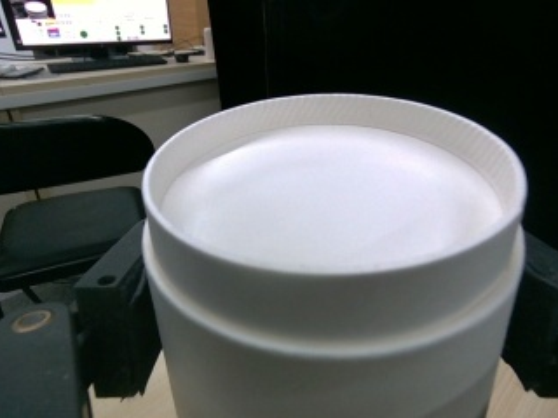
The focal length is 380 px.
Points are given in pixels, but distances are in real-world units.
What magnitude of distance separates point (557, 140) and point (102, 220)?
1153 mm

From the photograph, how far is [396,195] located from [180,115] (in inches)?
64.27

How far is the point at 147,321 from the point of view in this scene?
0.077 meters

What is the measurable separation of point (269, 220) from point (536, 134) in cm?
98.8

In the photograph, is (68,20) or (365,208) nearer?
(365,208)

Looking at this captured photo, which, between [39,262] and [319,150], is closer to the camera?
[319,150]

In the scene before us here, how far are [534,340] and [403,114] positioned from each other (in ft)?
0.196

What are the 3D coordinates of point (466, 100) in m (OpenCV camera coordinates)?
(0.471, -0.274, 0.944)

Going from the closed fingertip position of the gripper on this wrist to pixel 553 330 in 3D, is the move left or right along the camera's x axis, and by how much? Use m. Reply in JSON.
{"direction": "right", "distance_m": 0.040}

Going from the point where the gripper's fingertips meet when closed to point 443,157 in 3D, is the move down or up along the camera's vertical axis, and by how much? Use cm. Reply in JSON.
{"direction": "up", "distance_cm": 2.0}

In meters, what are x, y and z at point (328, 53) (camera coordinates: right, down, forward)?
(0.160, -0.502, 1.213)

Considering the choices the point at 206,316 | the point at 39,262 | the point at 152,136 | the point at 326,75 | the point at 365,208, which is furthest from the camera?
the point at 152,136

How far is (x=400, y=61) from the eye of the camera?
104.7 cm

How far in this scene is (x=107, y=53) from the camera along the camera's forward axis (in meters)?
1.596

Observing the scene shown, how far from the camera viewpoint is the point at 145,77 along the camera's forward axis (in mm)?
1443

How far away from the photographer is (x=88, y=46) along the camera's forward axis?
5.038 feet

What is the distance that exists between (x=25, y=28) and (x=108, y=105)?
431 mm

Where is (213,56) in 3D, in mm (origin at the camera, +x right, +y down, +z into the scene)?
(-296, -690, 1710)

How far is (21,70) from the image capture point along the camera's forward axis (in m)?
1.345

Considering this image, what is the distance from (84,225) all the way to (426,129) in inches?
43.74

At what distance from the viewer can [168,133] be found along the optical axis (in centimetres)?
159.7

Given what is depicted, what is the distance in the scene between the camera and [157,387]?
1.165ft

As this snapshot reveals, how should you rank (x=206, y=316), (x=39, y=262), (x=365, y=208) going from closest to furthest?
(x=206, y=316) < (x=365, y=208) < (x=39, y=262)

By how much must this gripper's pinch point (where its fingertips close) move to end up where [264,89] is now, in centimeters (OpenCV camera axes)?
(-6.6, -45.4, 130.3)

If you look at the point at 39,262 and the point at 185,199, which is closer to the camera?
the point at 185,199

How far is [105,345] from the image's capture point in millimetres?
71

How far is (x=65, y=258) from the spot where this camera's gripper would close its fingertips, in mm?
998
